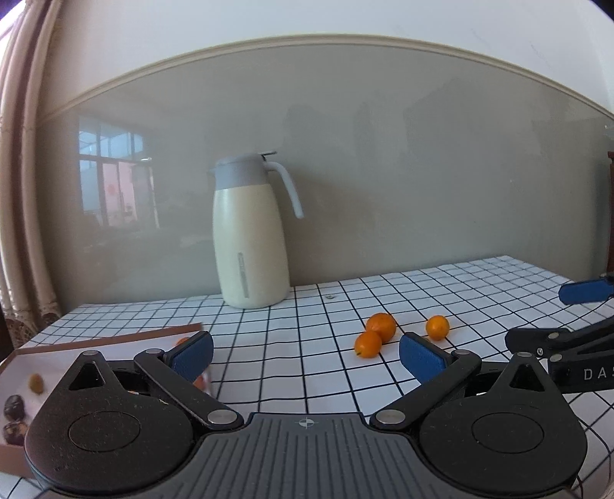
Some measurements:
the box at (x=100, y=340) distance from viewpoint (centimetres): 30.9
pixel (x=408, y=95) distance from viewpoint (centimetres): 55.3
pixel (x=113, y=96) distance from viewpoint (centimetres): 50.1
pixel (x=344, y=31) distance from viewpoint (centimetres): 51.4
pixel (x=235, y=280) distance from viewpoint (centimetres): 49.5
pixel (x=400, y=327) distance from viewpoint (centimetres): 39.0
